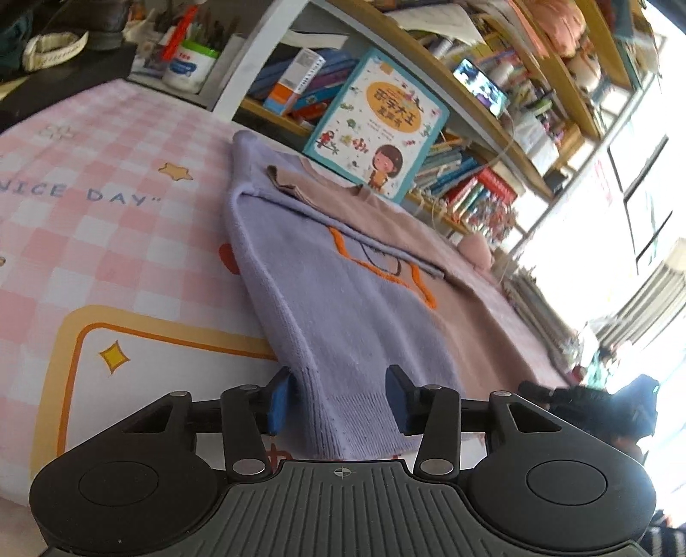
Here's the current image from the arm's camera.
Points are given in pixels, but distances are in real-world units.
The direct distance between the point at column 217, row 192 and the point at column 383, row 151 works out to 45cm.
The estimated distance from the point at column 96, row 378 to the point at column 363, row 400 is 14cm.
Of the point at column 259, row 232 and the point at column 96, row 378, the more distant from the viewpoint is the point at column 259, row 232.
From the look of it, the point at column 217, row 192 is 27cm from the camera.
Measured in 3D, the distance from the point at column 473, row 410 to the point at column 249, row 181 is 28cm.
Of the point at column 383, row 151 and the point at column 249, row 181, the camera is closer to the point at column 249, row 181.
